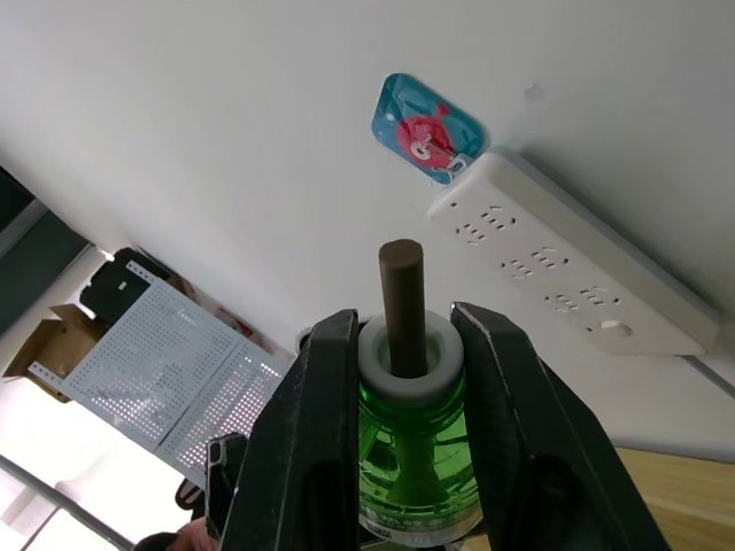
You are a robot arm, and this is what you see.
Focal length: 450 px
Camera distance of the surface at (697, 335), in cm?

26.4 centimetres

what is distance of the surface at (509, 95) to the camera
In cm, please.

24.8 centimetres

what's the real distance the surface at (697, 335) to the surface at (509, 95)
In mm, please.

181 millimetres

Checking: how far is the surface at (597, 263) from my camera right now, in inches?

10.3 inches

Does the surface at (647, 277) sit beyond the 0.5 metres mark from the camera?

Nope

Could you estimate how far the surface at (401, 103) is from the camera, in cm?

30.1 centimetres

